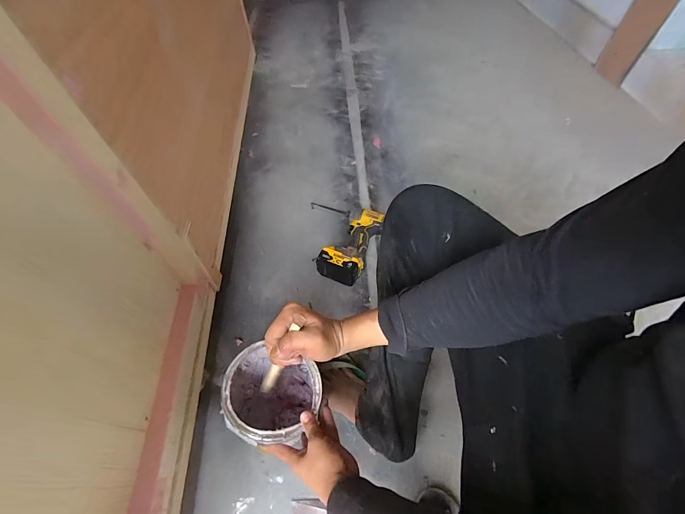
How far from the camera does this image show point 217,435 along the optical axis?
0.650m

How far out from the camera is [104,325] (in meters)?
0.478

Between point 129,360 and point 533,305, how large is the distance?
1.931 feet

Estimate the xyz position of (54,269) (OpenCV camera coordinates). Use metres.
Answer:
(-0.372, 0.016, 0.407)

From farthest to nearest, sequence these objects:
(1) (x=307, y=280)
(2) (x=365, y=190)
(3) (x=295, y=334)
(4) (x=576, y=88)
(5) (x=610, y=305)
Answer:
1. (4) (x=576, y=88)
2. (2) (x=365, y=190)
3. (1) (x=307, y=280)
4. (3) (x=295, y=334)
5. (5) (x=610, y=305)

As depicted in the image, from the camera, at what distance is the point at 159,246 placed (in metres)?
0.599

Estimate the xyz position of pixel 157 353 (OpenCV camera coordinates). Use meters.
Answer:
(-0.341, 0.177, 0.580)

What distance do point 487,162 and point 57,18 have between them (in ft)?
3.699

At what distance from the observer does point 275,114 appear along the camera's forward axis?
1.270 meters

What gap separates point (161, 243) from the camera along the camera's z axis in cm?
60.1

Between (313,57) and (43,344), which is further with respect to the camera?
(313,57)

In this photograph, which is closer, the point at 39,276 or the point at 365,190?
the point at 39,276

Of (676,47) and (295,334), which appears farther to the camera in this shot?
(676,47)

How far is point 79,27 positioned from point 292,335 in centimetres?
65.0

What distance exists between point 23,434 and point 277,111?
1220 millimetres

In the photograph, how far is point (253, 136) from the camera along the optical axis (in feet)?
4.029

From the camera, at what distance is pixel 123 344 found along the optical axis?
19.88 inches

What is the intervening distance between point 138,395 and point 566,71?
171.4cm

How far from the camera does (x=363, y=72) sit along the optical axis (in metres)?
1.410

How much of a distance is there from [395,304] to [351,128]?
1.009 metres

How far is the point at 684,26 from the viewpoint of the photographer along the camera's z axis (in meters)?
1.049

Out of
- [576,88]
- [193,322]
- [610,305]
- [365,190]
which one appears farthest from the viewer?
[576,88]

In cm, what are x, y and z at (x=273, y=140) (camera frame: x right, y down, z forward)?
(-27.2, -45.8, 123.8)
